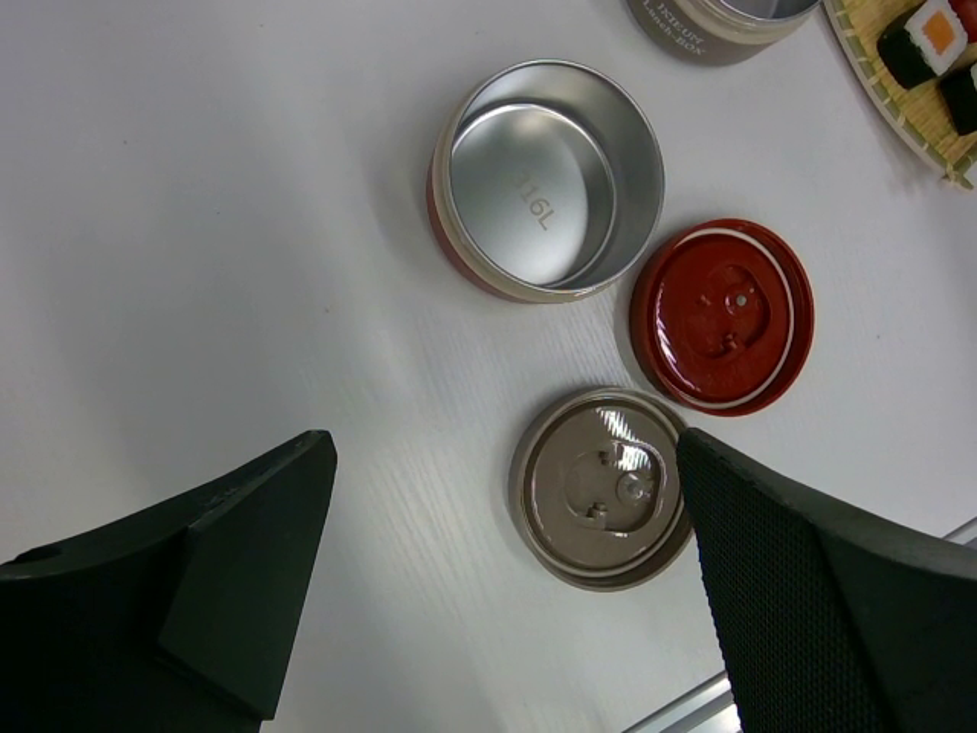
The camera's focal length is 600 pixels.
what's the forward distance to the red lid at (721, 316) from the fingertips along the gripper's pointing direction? 17.6 cm
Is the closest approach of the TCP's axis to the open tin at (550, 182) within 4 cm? No
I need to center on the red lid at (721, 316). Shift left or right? Right
